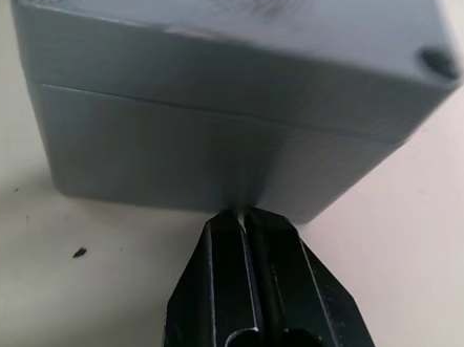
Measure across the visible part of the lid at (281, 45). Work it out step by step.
Actual span ≈ 6.7 cm
Edges: (19, 45), (448, 45)
Span in pixels = 448 − 19 = 429 px
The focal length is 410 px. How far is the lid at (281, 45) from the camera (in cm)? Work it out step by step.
Depth = focal length × actual span / span in pixels = 410 × 6.7 / 429 = 6.4 cm
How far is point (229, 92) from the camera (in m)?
0.062
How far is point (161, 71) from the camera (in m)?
0.059
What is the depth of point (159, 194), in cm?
9.4
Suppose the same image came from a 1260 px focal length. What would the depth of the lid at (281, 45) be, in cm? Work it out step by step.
Depth = focal length × actual span / span in pixels = 1260 × 6.7 / 429 = 19.7 cm
